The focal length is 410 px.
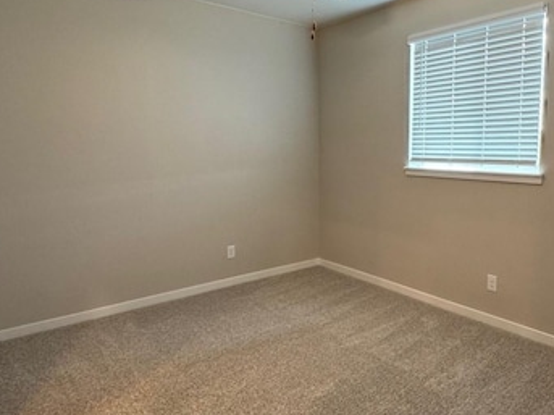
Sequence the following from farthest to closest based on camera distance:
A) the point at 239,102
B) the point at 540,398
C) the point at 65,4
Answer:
the point at 239,102
the point at 65,4
the point at 540,398

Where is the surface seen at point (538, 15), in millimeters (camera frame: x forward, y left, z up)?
(2317, -1692, 1245)

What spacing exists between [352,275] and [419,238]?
3.19ft

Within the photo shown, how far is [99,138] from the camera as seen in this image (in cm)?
341

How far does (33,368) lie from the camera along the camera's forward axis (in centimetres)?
283

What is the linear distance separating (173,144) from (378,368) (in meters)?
2.44

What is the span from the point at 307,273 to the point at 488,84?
2.55 meters

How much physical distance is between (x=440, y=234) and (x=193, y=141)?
227 cm

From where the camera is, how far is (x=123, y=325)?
3377 mm

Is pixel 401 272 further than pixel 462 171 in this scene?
Yes

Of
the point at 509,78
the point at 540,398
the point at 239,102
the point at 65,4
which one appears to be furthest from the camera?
the point at 239,102

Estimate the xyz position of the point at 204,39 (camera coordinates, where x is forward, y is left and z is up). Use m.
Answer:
(3.67, 0.59, 1.48)

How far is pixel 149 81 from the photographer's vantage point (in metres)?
3.51

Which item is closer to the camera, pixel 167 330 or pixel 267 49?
pixel 167 330

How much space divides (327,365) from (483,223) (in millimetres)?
1501

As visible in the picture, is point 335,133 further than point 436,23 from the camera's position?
Yes

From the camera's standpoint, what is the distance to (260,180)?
4147 mm

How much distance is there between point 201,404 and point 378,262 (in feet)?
6.85

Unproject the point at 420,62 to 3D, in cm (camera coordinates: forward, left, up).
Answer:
(319, -121, 122)

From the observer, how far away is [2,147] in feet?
10.2

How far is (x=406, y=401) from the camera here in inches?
83.1

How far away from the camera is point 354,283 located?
395 centimetres

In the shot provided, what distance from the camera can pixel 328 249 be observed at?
4.45m
